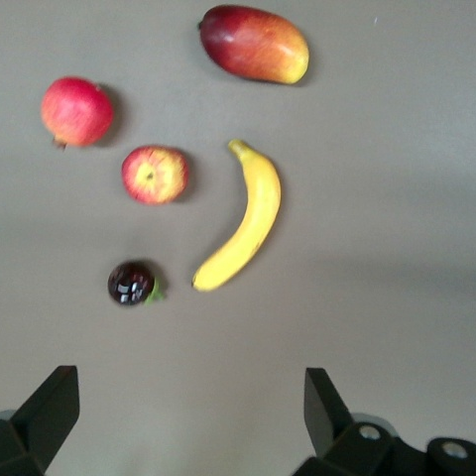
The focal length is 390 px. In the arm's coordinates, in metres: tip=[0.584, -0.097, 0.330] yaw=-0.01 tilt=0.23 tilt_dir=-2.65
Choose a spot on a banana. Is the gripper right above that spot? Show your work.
Banana: pixel (243, 224)
Spot straight below the gripper: (258, 244)
Error right in the image ≈ -0.018 m
Error up in the image ≈ 0.023 m
Image right, in the arm's axes = (cos(yaw), sin(yaw)) = (cos(-0.01), sin(-0.01)) = (1.000, -0.010)
Image up, in the arm's axes = (-sin(yaw), cos(yaw)) = (0.010, 1.000)
Move = error right * image right + error up * image up = -0.018 * (1.000, -0.010) + 0.023 * (0.010, 1.000) = (-0.018, 0.023) m
Goal = tip + move = (0.584, -0.097) + (-0.018, 0.023) = (0.566, -0.074) m
Length of the move = sqrt((-0.018)^2 + 0.023^2) = 0.029 m
Lined up (within 0.02 m)? 0.029 >= 0.02, so no
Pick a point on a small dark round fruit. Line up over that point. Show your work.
Small dark round fruit: pixel (130, 283)
Spot straight below the gripper: (258, 244)
Error right in the image ≈ -0.160 m
Error up in the image ≈ -0.051 m
Image right, in the arm's axes = (cos(yaw), sin(yaw)) = (cos(-0.01), sin(-0.01)) = (1.000, -0.010)
Image up, in the arm's axes = (-sin(yaw), cos(yaw)) = (0.010, 1.000)
Move = error right * image right + error up * image up = -0.160 * (1.000, -0.010) + (-0.051) * (0.010, 1.000) = (-0.161, -0.049) m
Goal = tip + move = (0.584, -0.097) + (-0.161, -0.049) = (0.423, -0.146) m
Length of the move = sqrt((-0.161)^2 + (-0.049)^2) = 0.168 m
Lined up before moving (within 0.02 m)? 0.168 >= 0.02, so no
